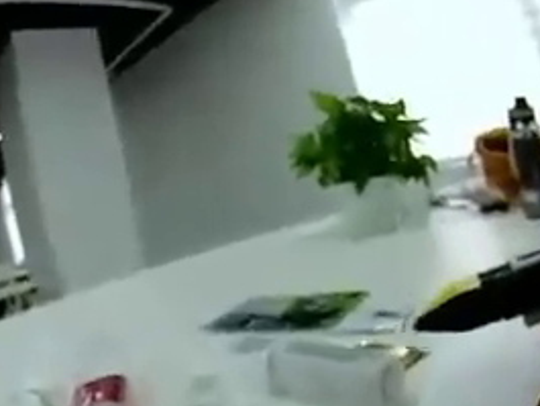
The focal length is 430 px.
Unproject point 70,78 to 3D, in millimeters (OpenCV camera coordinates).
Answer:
(-1416, -994, 2883)

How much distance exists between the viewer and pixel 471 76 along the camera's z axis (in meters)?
2.162

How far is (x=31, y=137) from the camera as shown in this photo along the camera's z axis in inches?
102.66

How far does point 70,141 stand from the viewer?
2809 mm

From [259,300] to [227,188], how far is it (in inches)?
113.86

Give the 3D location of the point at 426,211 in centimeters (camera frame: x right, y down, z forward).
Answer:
(38.3, 0.5, 101.3)

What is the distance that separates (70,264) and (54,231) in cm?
24.9

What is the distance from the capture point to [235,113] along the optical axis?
3.230 m

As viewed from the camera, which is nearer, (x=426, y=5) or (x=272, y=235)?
(x=272, y=235)

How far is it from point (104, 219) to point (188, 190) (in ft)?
3.056

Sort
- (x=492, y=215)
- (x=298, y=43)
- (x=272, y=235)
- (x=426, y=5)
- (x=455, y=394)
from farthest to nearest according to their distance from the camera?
(x=298, y=43) → (x=426, y=5) → (x=272, y=235) → (x=492, y=215) → (x=455, y=394)

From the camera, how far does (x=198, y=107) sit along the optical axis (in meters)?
3.467

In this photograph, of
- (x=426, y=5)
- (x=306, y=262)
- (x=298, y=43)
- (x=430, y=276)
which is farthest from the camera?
(x=298, y=43)

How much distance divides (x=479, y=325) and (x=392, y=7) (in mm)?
2579

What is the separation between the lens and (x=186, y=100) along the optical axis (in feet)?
11.643

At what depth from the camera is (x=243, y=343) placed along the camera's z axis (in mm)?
383

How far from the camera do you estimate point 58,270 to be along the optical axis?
2580mm

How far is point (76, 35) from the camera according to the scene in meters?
2.965

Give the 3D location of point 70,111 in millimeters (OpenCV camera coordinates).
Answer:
(-1392, -725, 2847)

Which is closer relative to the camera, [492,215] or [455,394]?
[455,394]

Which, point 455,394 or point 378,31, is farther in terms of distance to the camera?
point 378,31

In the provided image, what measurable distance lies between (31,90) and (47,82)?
0.142 meters

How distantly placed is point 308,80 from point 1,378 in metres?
2.649
